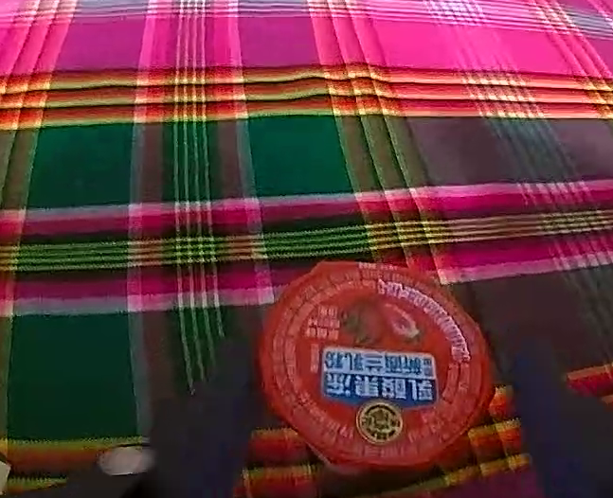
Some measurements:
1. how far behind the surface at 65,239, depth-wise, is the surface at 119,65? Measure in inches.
2.0
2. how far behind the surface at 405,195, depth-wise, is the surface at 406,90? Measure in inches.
1.4
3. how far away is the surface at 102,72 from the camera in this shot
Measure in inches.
8.5
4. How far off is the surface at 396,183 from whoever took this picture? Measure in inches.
7.8
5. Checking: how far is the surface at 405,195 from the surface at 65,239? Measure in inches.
4.4
